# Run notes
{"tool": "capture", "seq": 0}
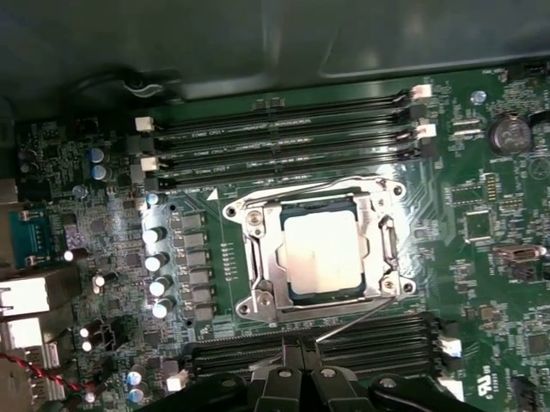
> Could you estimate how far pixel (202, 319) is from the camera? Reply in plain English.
The camera is separated from pixel (202, 319) by 186 mm.
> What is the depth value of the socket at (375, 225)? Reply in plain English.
The socket at (375, 225) lies at roughly 187 mm from the camera.
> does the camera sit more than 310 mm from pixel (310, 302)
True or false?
false
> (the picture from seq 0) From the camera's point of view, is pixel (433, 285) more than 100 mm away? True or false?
true
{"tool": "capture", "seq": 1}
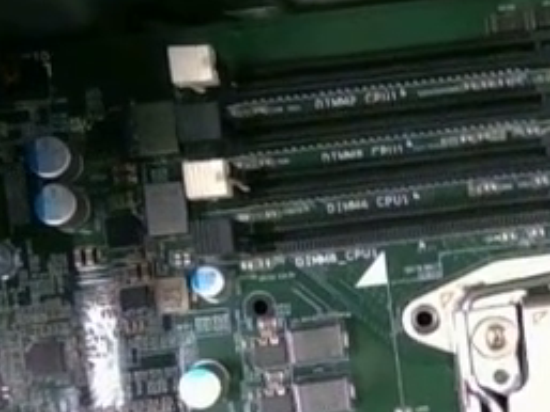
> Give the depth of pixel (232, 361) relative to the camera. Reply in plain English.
The distance between the lens and pixel (232, 361) is 169 mm.
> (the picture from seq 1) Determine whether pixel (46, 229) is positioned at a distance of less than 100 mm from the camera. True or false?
false
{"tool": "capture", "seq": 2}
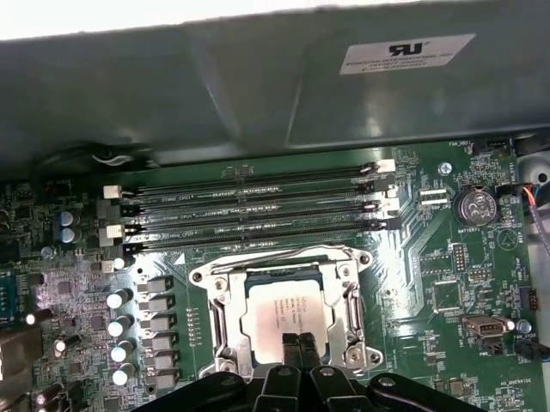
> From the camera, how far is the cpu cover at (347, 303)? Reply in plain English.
The range from the camera to the cpu cover at (347, 303) is 186 mm.
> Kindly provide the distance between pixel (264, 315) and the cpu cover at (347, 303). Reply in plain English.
Pixel (264, 315) and the cpu cover at (347, 303) are 45 mm apart.
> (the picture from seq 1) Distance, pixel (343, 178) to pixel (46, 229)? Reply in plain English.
Pixel (343, 178) and pixel (46, 229) sit about 59 mm from each other.
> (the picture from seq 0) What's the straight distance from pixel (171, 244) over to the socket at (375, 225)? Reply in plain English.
Going straight from pixel (171, 244) to the socket at (375, 225) covers 114 mm.
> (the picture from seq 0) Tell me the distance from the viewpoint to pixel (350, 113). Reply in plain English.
Looking through the camera, pixel (350, 113) is about 188 mm away.
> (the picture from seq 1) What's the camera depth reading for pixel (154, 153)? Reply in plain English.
The image puts pixel (154, 153) at a depth of 171 mm.
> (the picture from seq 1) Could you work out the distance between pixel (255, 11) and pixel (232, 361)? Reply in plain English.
From pixel (255, 11) to pixel (232, 361) it is 69 mm.
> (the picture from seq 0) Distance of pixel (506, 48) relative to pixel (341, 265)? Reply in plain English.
The straight-line distance between pixel (341, 265) and pixel (506, 48) is 142 mm.
